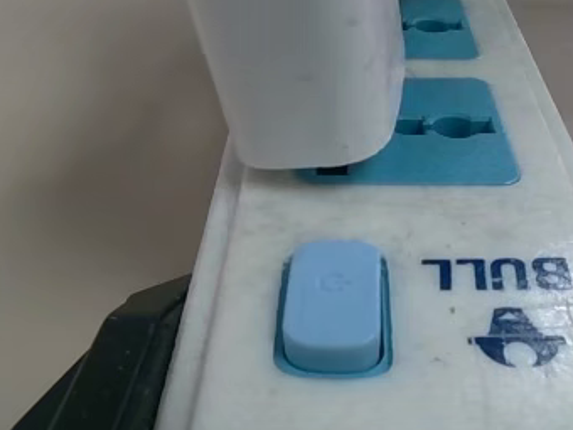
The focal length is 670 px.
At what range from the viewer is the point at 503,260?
81 mm

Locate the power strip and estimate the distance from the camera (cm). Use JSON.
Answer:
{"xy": [503, 344], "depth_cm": 7.1}

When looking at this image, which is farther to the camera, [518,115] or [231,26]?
[518,115]

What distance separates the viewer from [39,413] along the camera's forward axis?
0.07 metres

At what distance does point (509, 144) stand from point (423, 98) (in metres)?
0.02

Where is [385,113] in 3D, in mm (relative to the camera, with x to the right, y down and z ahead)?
(13, -14, 89)

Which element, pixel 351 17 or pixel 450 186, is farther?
pixel 450 186

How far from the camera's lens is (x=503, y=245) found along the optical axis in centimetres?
8.3

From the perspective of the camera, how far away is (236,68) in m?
0.08

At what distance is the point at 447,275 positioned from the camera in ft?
0.26

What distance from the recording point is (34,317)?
0.12 m

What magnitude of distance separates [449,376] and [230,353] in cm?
2.4

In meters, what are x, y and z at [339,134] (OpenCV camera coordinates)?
(0.007, -0.010, 0.085)

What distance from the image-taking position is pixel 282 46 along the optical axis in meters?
0.07

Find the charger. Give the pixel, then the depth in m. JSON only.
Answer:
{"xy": [294, 7], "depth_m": 0.071}

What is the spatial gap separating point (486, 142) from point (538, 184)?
0.040ft

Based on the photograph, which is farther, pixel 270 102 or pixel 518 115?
pixel 518 115

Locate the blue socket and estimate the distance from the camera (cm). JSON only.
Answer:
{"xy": [455, 134], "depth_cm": 10.9}

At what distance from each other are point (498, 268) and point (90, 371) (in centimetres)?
4.8

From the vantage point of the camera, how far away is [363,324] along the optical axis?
7.0 centimetres
